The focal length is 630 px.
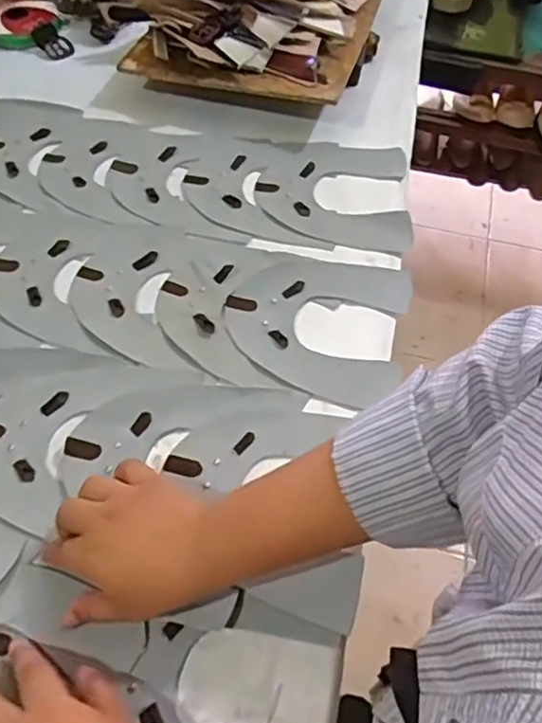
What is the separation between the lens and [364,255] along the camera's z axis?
0.609 metres

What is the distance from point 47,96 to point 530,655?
75.9 centimetres

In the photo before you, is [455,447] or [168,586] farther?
[168,586]

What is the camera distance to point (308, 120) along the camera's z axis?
705mm

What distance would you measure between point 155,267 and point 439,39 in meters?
0.746

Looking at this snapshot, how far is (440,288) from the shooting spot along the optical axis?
59.52 inches

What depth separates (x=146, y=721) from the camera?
1.416 ft

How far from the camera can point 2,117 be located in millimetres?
703

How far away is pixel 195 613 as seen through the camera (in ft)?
1.479

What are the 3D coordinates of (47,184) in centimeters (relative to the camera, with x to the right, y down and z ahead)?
(-23.2, -18.8, 65.7)

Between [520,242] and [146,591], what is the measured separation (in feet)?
4.787

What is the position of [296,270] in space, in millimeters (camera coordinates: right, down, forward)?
(24, -89, 593)

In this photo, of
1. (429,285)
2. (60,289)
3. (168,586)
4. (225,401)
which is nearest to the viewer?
(168,586)

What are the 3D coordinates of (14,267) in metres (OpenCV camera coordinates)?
(-0.239, -0.091, 0.605)

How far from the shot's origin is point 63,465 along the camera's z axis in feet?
1.668

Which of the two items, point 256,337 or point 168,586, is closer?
point 168,586

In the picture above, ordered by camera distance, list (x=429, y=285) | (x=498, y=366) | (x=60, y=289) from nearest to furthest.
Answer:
(x=498, y=366), (x=60, y=289), (x=429, y=285)

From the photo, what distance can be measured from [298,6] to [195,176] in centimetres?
24.9

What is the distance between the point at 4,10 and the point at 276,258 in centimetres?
53.3

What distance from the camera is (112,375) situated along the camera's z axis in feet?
1.790

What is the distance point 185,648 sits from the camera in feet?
1.474

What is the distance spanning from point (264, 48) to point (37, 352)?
0.402 meters

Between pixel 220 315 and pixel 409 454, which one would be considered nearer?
pixel 409 454
